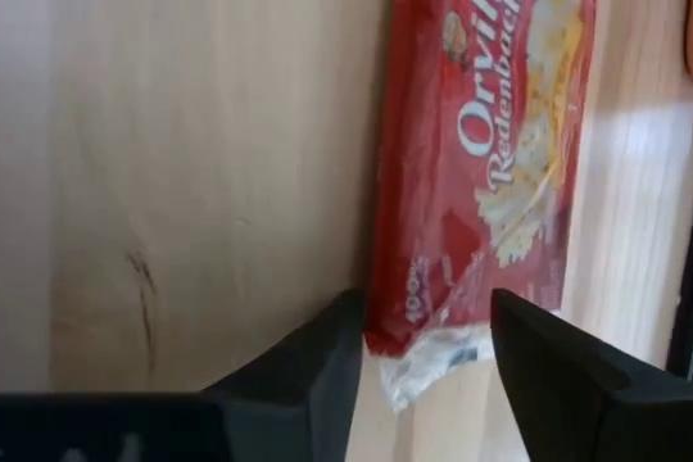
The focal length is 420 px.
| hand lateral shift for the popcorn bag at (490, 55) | 15mm right. |
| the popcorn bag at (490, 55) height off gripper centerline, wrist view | 61mm up. |
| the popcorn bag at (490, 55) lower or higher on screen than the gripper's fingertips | Higher. |
